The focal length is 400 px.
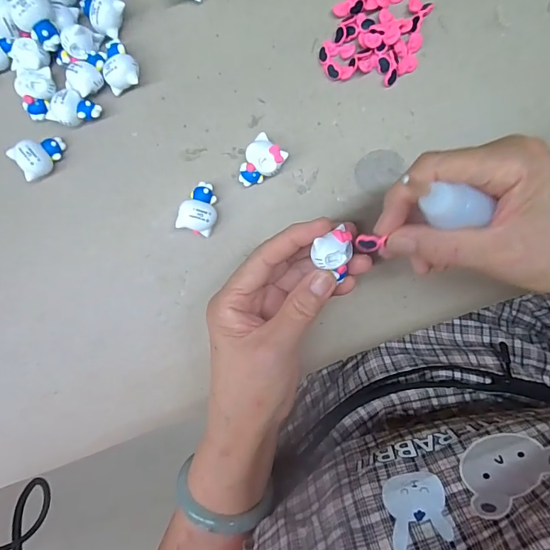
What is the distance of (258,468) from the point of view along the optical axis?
26.6 centimetres

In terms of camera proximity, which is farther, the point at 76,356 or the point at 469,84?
the point at 76,356

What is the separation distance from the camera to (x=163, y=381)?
30.0 cm

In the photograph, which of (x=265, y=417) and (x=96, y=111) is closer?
(x=265, y=417)

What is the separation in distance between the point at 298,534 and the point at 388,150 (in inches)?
9.69

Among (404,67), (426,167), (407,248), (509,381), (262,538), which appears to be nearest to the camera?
(426,167)

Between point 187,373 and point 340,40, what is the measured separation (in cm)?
26.1

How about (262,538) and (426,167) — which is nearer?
(426,167)

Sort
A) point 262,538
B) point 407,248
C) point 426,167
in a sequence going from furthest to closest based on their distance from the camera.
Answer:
point 262,538 > point 407,248 > point 426,167

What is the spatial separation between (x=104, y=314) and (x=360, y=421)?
217 mm

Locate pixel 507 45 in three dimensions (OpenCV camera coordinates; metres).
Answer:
(0.161, -0.159, 0.264)

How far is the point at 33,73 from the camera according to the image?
0.911ft

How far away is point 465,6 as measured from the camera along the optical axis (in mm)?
265

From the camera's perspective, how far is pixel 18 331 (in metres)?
0.30

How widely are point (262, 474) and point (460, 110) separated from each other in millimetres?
285

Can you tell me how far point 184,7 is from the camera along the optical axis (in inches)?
11.15

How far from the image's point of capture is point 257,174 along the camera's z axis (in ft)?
0.88

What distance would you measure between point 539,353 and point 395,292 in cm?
14.5

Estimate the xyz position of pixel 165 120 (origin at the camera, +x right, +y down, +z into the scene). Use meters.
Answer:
(-0.080, -0.113, 0.287)

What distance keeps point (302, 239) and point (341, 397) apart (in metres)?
0.16

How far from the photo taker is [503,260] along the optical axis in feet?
0.62

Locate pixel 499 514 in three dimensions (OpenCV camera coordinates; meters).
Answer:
(0.106, 0.113, 0.190)

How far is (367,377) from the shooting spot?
32.1 cm
